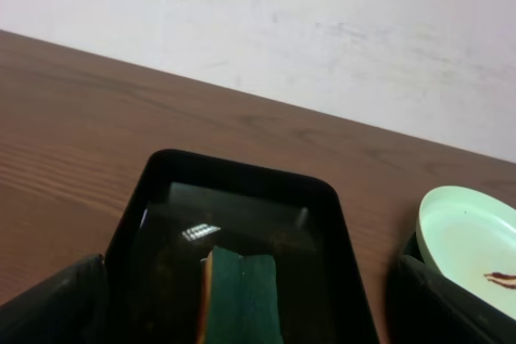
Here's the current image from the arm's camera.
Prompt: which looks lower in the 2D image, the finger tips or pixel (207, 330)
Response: pixel (207, 330)

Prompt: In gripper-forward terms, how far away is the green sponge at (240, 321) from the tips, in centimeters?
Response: 8.5 centimeters

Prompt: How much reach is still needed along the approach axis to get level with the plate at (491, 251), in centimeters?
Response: 21.0 centimeters

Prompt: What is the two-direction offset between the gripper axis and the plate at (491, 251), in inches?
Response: 9.9 inches to the right and 7.2 inches down

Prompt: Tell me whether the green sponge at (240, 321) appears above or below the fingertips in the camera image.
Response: below

